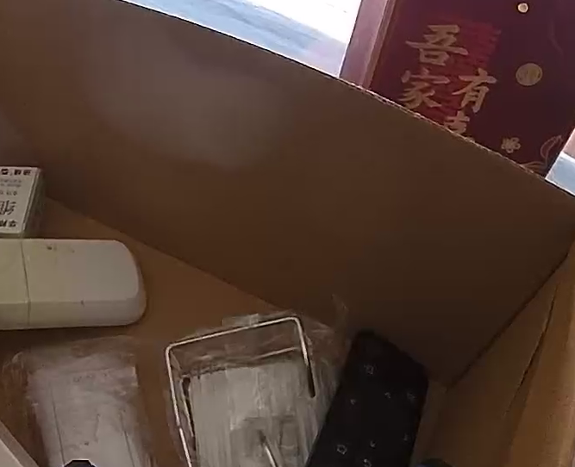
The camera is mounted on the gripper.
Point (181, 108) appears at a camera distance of 222 mm.
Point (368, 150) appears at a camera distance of 200 mm.
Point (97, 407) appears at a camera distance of 219 mm.
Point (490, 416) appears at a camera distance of 186 mm.
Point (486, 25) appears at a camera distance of 237 mm.
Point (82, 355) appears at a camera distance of 241 mm.
